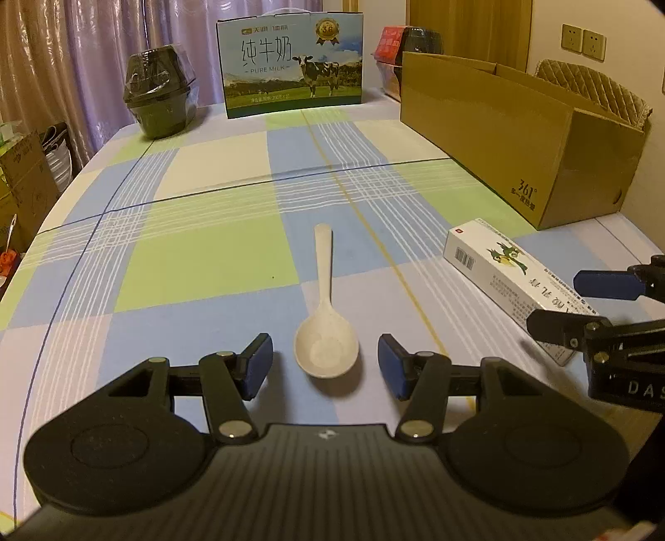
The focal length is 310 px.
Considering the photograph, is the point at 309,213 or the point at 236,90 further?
the point at 236,90

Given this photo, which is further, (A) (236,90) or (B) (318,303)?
(A) (236,90)

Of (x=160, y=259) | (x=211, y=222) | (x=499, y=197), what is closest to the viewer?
(x=160, y=259)

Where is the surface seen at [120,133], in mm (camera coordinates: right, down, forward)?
(-480, -304, 557)

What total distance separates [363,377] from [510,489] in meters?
0.12

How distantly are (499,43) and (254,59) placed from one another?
778 millimetres

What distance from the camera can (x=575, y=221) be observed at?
0.878 feet

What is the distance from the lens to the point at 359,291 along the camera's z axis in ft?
0.68

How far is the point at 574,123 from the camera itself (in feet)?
0.58

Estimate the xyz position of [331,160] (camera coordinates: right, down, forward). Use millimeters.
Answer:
(6, -128, 369)

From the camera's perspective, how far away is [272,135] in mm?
443

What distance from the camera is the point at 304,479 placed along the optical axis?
46 millimetres

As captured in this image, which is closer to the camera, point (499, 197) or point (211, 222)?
point (211, 222)

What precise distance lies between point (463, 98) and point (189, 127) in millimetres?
476

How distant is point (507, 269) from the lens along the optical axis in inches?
7.09

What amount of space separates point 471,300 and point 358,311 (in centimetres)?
8.0

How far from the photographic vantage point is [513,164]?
26.7 centimetres

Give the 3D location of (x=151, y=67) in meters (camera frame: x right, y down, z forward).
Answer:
(-0.294, -0.331, 0.382)

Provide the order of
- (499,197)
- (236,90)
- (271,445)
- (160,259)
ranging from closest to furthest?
(271,445)
(160,259)
(499,197)
(236,90)

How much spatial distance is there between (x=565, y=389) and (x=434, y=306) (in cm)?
10.8

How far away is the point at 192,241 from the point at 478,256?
232 mm

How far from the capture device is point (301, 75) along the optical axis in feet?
1.66

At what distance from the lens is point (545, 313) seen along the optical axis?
137 millimetres
